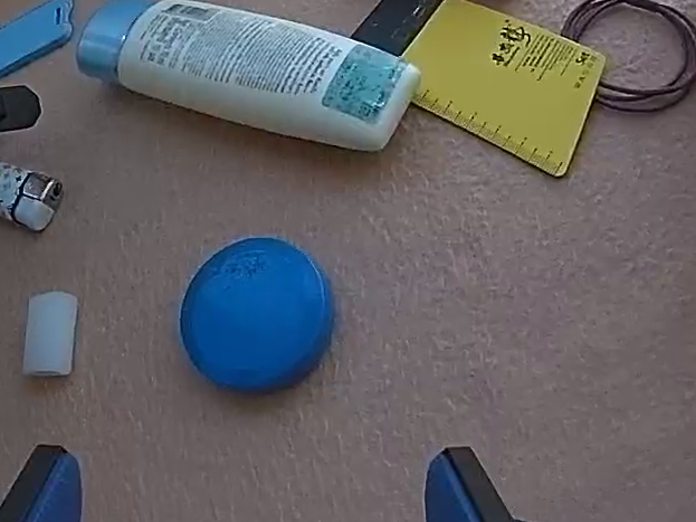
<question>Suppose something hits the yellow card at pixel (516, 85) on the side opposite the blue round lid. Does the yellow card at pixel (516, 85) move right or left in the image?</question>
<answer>left</answer>
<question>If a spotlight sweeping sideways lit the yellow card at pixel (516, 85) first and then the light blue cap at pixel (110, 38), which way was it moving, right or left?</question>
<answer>left</answer>
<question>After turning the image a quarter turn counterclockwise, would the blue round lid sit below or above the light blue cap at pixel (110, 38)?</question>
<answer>above</answer>
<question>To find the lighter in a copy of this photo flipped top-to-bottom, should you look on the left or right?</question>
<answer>left</answer>
